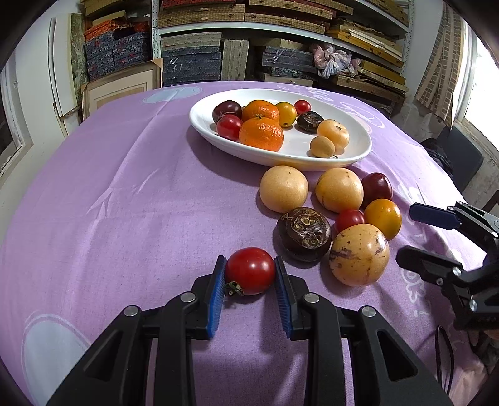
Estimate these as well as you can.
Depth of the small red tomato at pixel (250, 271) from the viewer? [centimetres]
Somewhere near 10.2 centimetres.
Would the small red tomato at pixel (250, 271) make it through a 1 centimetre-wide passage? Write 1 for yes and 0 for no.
0
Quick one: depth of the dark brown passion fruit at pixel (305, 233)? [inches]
It's about 5.0 inches away.
